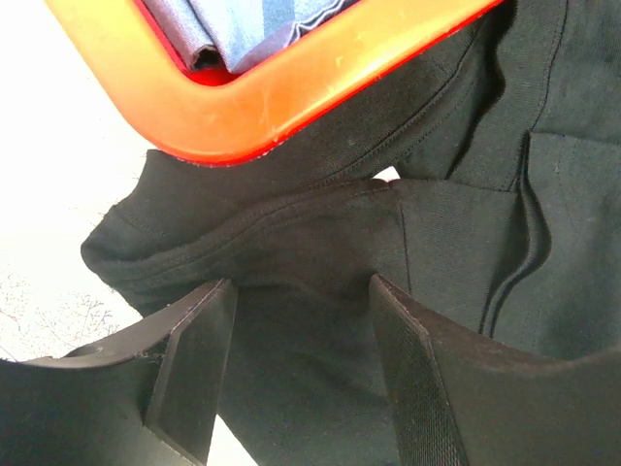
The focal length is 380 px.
Pixel (210, 123) and pixel (451, 56) differ in depth, and the closer of them is pixel (210, 123).
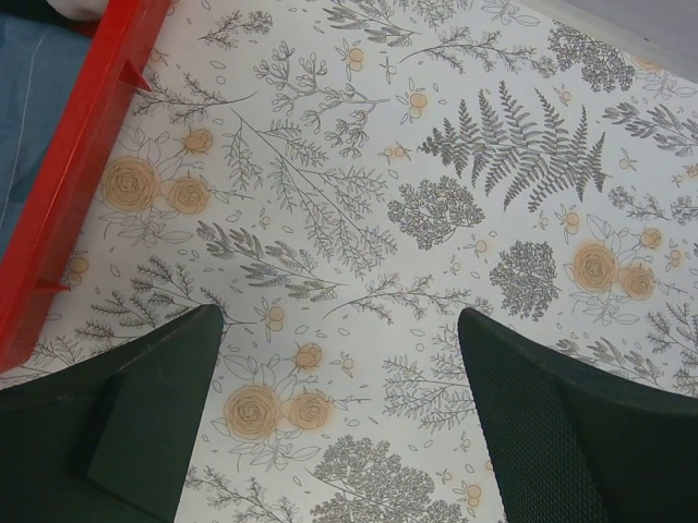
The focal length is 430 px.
Pixel (242, 275) and pixel (39, 505) differ in depth, and the closer of them is pixel (39, 505).
